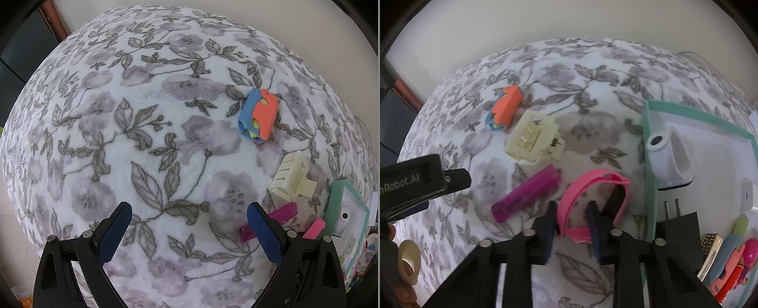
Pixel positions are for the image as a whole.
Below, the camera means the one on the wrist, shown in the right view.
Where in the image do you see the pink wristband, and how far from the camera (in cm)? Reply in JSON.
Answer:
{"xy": [570, 196], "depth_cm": 10.4}

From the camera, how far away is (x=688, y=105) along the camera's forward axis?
0.145m

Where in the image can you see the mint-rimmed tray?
[650,166]

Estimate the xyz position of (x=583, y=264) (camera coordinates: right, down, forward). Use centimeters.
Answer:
(1.1, 8.6, 10.9)

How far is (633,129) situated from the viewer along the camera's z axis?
0.146 meters

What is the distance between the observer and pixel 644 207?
0.388 feet

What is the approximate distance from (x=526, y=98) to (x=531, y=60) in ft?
0.435

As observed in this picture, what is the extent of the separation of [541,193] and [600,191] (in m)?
0.054

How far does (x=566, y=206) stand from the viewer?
0.336ft

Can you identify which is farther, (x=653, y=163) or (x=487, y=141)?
(x=487, y=141)

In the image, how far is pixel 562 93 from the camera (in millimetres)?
181

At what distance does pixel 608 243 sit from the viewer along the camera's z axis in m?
0.071

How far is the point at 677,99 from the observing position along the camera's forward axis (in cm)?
15.0

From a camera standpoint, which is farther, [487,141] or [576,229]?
[487,141]

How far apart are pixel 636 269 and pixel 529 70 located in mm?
300

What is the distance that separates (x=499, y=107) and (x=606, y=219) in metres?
0.181

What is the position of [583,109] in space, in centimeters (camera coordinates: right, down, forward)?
(1.5, -6.9, 16.5)

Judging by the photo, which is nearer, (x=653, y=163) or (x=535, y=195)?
(x=653, y=163)

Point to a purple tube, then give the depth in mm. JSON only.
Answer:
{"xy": [527, 197], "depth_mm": 129}

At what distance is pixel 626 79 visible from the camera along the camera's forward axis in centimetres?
17.4
